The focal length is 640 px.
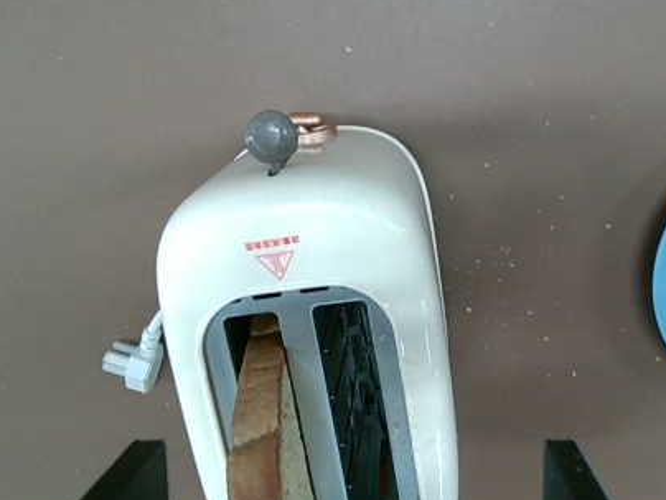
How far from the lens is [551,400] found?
475 millimetres

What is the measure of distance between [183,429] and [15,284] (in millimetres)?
163

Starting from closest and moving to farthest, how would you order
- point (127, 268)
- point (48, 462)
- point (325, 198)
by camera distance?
point (325, 198)
point (127, 268)
point (48, 462)

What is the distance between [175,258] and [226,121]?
0.169 m

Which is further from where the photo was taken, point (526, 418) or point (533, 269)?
point (526, 418)

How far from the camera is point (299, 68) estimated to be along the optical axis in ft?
1.374

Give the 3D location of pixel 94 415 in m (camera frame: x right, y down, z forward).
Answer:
(-0.180, 0.125, 0.513)

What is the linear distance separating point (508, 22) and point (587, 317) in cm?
21.7

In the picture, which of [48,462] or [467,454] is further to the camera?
[48,462]

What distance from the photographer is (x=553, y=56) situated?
40.0cm

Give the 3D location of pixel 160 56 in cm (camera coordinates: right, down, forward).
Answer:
(-11.3, -12.7, 42.6)

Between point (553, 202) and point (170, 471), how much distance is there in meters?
0.357

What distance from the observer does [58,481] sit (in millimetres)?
535

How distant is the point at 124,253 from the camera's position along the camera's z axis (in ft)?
1.543

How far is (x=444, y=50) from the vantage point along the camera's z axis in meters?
0.406

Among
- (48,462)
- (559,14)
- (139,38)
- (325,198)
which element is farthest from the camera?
(48,462)

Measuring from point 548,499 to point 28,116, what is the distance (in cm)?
42.1

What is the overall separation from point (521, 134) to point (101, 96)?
0.283m

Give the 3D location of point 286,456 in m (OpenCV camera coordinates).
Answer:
(-0.018, 0.083, 0.266)

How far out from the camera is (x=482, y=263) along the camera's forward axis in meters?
0.448

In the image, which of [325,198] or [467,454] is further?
[467,454]

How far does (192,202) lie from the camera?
294 millimetres

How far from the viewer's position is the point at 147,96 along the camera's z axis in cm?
43.4
